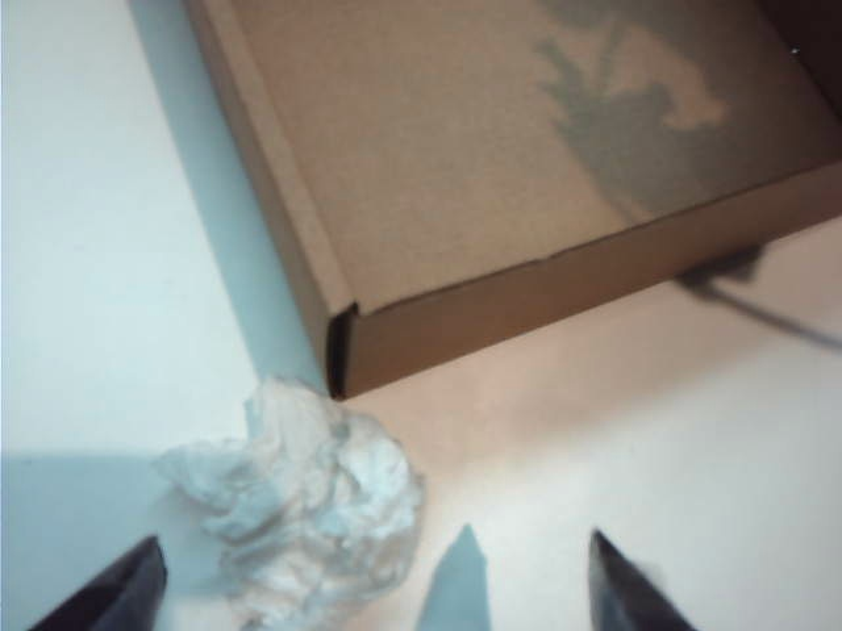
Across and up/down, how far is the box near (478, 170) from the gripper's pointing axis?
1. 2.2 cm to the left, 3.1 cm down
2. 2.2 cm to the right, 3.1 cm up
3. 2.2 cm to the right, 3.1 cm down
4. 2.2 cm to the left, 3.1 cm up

2. 2.2 cm to the right, 3.1 cm up

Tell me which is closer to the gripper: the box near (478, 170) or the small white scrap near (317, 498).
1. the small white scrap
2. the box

1. the small white scrap

